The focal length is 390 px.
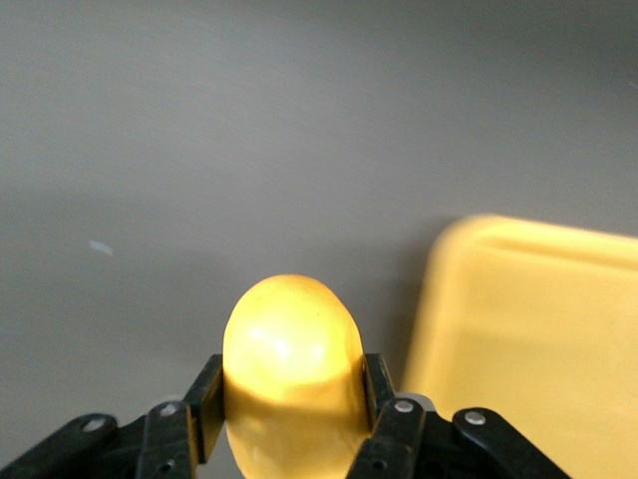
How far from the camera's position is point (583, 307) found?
0.931 feet

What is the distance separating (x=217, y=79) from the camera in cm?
27.7

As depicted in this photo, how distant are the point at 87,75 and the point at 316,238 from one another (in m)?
0.208

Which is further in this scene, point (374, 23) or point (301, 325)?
point (374, 23)

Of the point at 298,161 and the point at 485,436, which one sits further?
the point at 298,161

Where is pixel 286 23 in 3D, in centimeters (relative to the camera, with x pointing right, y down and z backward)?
(-2.5, -15.3, -26.7)

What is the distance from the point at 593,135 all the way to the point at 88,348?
0.424m

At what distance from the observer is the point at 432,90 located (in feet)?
0.881

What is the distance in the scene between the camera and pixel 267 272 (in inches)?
11.83

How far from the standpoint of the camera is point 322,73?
272 mm

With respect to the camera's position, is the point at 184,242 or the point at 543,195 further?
the point at 184,242

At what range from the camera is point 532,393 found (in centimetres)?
29.8

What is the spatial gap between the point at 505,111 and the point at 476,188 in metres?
0.056

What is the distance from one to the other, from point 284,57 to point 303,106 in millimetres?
36

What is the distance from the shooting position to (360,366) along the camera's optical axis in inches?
6.02

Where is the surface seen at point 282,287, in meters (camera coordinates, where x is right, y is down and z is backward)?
(-0.016, 0.018, -0.156)

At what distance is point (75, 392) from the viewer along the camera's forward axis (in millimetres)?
332

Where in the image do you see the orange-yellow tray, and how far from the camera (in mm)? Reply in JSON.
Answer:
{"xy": [538, 340], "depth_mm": 290}

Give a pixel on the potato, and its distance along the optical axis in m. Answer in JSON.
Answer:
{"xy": [290, 344], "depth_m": 0.139}
